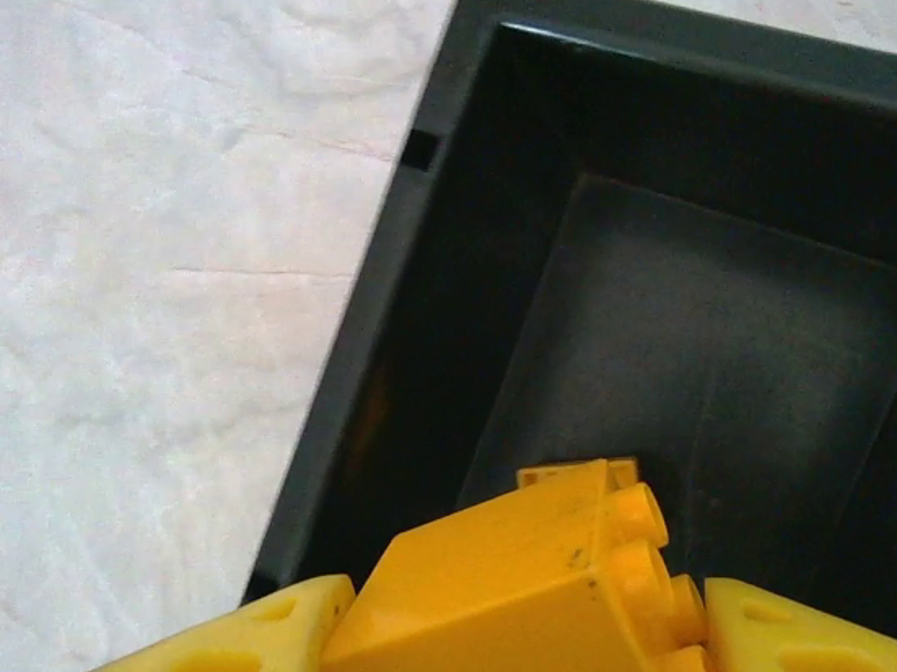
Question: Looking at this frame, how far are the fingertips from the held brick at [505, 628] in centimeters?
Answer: 3.1

